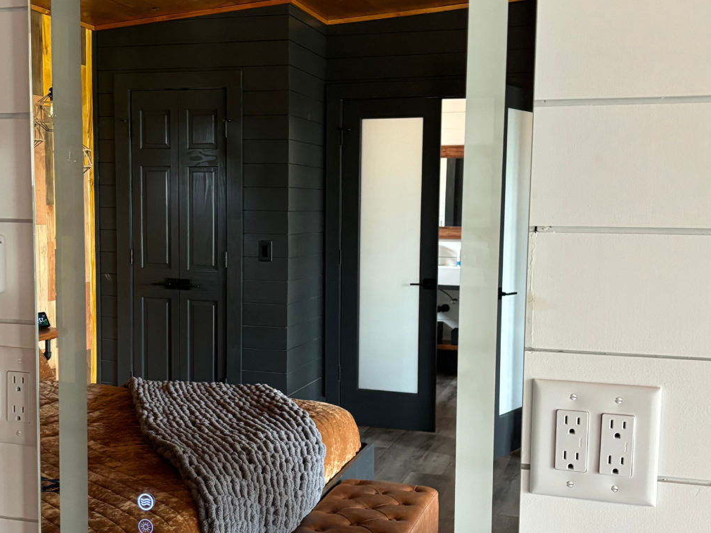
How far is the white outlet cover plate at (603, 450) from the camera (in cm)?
105.6
